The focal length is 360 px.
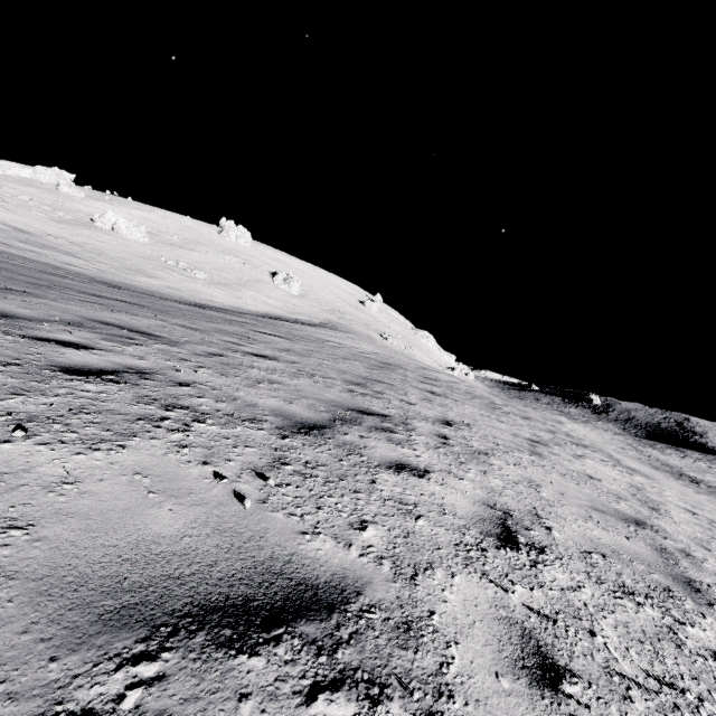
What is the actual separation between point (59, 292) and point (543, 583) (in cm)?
1061

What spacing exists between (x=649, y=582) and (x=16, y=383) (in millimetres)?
5604

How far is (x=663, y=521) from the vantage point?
600 cm

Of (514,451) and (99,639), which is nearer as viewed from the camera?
(99,639)

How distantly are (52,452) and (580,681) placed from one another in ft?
9.93

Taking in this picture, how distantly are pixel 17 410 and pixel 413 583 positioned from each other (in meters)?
2.75

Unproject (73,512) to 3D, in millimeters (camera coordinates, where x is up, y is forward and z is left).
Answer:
(-720, 1663, 1323)

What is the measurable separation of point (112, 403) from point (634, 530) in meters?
6.24

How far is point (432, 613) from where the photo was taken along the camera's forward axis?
5.91ft

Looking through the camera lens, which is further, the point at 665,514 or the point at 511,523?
the point at 665,514

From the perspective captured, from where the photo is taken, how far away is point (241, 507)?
6.97ft

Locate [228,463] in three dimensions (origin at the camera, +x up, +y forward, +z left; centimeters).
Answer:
(-76, 259, 93)

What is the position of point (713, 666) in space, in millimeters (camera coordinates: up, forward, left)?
(-1989, 2311, -2292)

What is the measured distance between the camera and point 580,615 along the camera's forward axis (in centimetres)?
229

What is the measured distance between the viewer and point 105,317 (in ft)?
21.1

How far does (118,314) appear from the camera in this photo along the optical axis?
23.4 feet

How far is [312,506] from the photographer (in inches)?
94.2

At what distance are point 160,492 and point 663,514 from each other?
8.69 m

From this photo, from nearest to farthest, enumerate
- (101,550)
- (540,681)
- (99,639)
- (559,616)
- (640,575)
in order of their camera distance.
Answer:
(99,639) → (101,550) → (540,681) → (559,616) → (640,575)

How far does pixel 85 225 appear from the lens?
46.5 meters

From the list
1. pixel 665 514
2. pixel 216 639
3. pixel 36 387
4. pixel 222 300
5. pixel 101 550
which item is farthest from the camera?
pixel 222 300

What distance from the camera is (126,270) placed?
36250 mm

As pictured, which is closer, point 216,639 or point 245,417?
point 216,639
